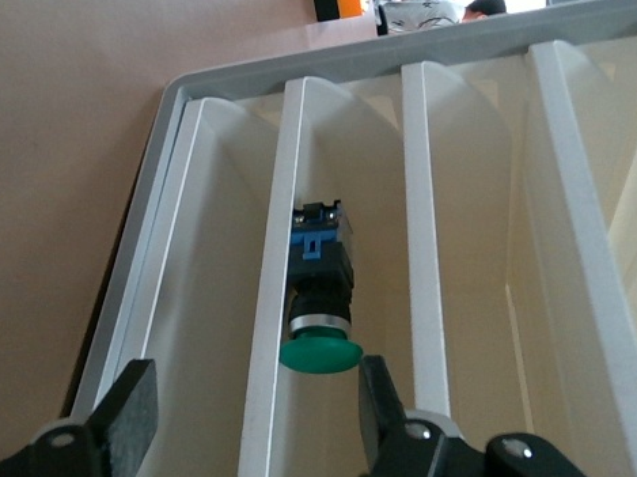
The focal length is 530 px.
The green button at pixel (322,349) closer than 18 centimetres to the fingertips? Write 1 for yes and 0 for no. 1
